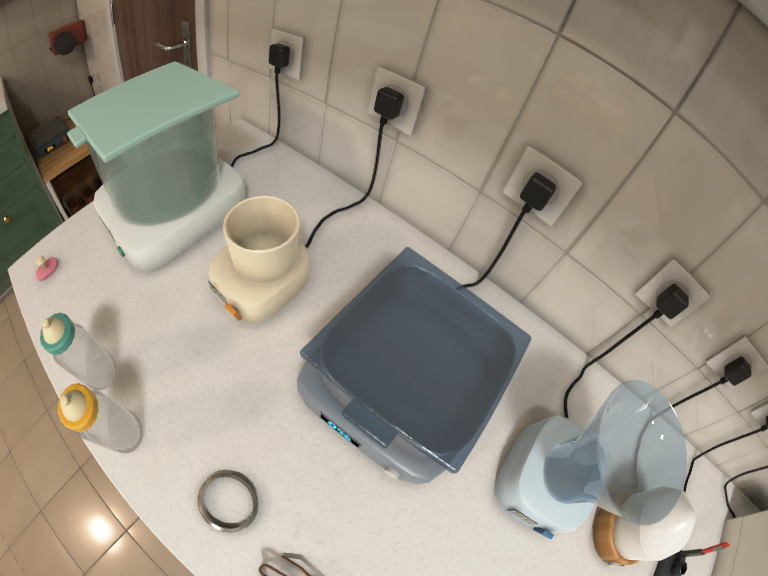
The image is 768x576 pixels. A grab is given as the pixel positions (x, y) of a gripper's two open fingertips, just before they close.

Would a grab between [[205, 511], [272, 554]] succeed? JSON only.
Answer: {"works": false, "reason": "finger_hits_object"}

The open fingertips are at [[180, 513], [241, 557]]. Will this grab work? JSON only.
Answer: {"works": false, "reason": "misses"}

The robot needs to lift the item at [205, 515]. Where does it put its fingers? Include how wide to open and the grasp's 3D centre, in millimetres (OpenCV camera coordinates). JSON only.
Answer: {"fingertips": [[223, 465], [235, 541]], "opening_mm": 90, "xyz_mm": [-172, 238, 315]}

